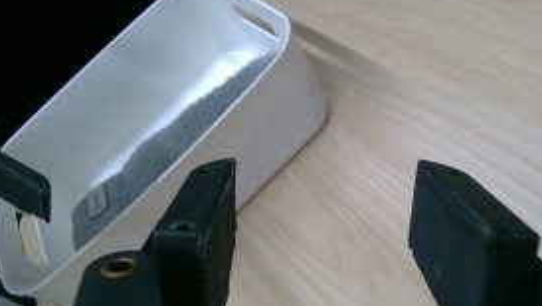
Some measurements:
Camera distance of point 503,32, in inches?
13.0 in
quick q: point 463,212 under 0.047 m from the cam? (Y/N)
N
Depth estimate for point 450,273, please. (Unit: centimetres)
8.2 cm
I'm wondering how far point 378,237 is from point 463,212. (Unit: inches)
8.7 in
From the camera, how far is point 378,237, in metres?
0.290 m
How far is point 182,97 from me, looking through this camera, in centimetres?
47.4 cm
